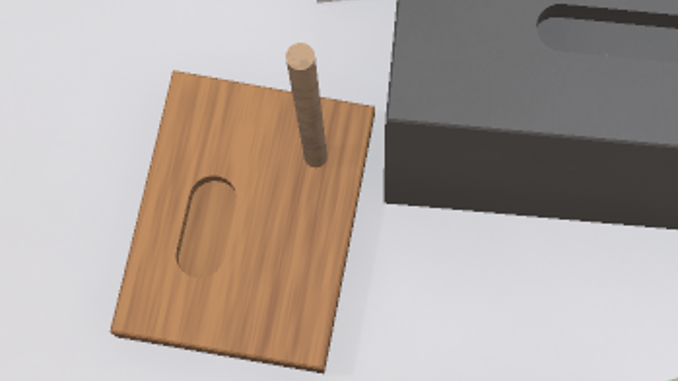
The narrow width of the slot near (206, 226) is 1 centimetre.
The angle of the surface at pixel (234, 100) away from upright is 90 degrees.
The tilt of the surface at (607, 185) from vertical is 0 degrees.
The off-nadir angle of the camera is 16 degrees.
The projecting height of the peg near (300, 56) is 7 centimetres.
